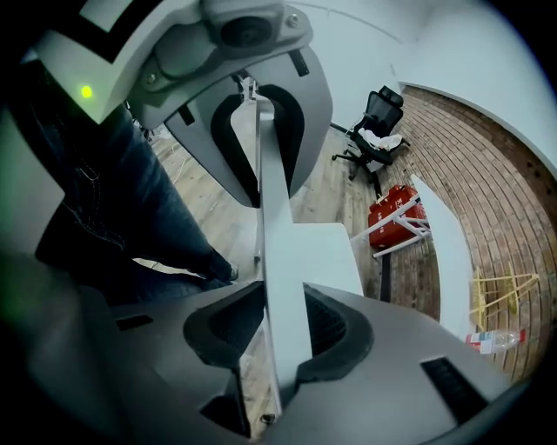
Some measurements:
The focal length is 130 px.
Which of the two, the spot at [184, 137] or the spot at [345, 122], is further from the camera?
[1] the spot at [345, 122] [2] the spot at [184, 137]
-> [1]
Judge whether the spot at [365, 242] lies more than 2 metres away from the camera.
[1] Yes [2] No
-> [2]
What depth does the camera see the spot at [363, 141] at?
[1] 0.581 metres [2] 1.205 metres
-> [2]
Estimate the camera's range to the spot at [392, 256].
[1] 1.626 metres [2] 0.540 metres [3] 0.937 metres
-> [3]
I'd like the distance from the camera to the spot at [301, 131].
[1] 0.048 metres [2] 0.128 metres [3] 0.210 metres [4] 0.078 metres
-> [4]
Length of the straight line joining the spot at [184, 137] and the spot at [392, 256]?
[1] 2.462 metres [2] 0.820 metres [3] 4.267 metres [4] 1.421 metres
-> [4]
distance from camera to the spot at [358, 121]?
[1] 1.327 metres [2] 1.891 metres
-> [2]
